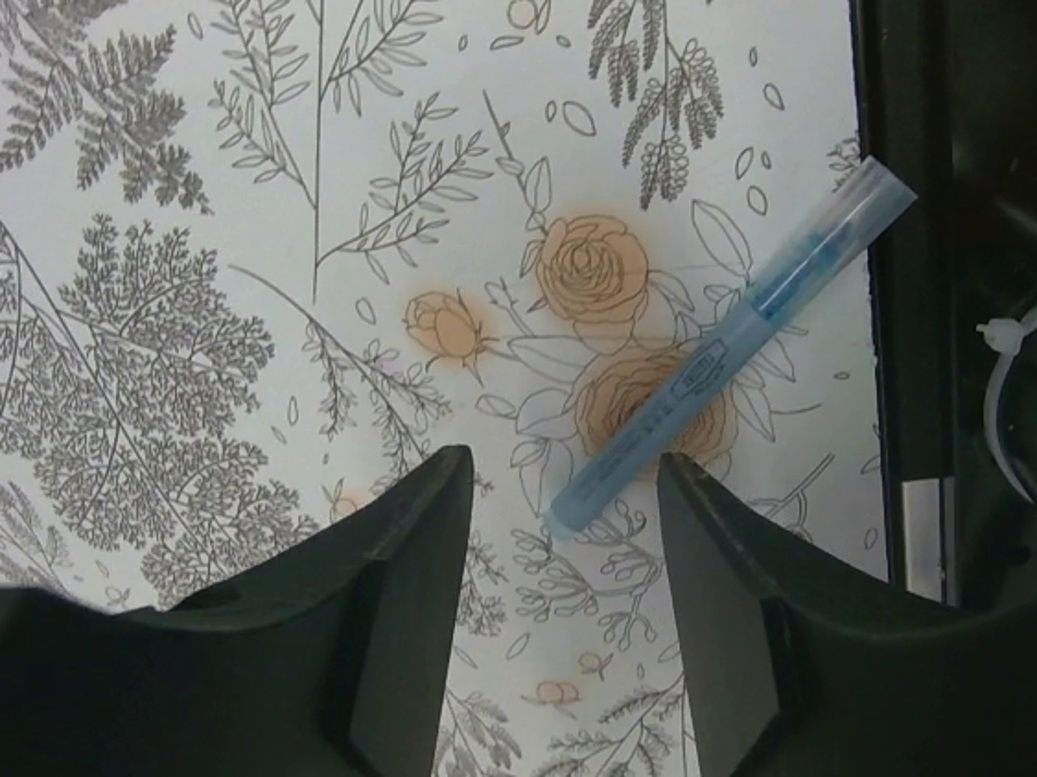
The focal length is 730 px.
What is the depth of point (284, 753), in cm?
6.1
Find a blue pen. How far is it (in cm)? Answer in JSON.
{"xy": [857, 212], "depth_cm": 14.8}
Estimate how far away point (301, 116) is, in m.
0.16
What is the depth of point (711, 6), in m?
0.14
